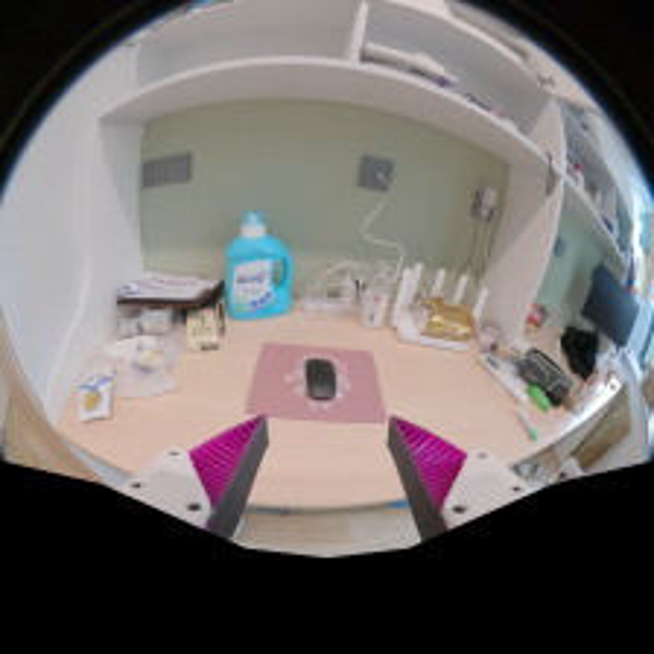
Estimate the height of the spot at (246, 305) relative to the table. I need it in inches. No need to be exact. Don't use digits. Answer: Two inches.
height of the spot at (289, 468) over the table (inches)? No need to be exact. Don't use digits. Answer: Zero inches.
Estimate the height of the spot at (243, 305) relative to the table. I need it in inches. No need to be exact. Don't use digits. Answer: Two inches.
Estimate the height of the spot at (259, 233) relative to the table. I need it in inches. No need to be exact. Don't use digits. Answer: Nine inches.
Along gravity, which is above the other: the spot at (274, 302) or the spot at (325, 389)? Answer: The spot at (274, 302).
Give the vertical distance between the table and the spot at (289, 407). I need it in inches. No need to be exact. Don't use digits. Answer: Zero inches.
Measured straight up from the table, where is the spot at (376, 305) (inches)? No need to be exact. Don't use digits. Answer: Three inches.
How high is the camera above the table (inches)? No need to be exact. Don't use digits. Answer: Fifteen inches.
